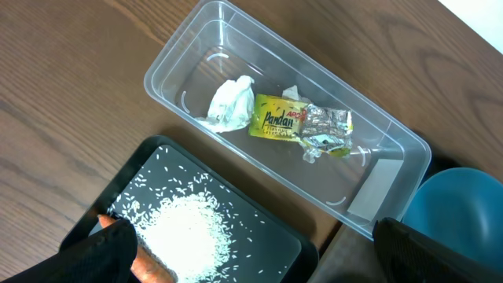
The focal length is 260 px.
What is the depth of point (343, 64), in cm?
39.9
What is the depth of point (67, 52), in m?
0.34
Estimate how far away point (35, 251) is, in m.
0.32
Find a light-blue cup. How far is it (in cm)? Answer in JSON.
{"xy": [454, 211], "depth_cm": 40.4}
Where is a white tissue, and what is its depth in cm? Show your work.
Position in the image: (231, 106)
Opposite edges: (215, 93), (250, 119)
Span in the image = √((250 − 215)² + (119 − 93)²) = 44 px
Actual span ≈ 5.6 cm
Distance = focal length × actual span / span in the image = 260 × 5.6 / 44 = 33.1 cm
